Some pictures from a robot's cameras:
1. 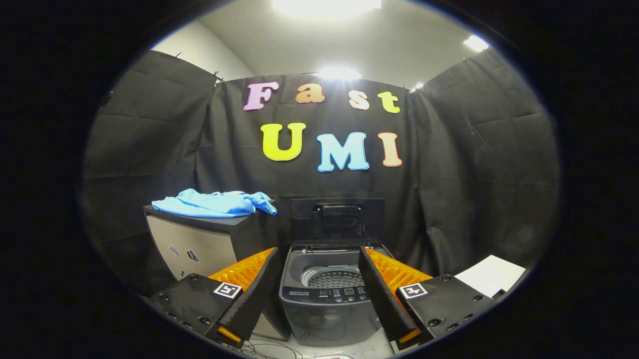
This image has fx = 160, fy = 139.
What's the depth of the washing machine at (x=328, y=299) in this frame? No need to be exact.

around 38 cm

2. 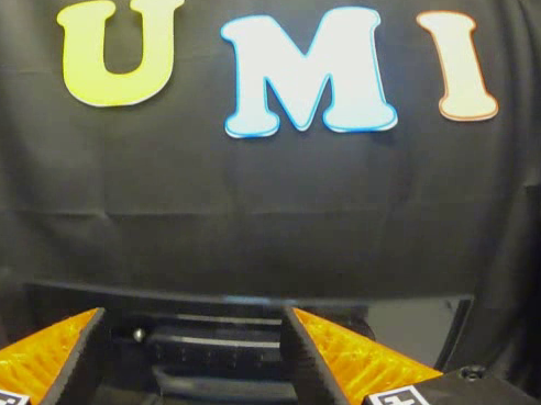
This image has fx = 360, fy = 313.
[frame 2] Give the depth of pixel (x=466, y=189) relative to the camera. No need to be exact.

around 73 cm

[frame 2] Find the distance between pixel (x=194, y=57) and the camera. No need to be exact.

around 71 cm

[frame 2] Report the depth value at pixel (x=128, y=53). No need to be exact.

around 70 cm

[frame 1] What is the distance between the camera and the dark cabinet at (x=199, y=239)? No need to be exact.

around 29 cm

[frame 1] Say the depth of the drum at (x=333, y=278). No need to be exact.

around 54 cm

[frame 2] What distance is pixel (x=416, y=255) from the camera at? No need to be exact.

around 75 cm

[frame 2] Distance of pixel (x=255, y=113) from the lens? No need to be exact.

around 72 cm

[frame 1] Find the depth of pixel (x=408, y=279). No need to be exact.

around 8 cm

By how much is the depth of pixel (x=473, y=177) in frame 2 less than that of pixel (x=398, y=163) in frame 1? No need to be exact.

40 cm

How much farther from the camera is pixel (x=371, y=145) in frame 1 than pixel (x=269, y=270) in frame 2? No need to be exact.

35 cm

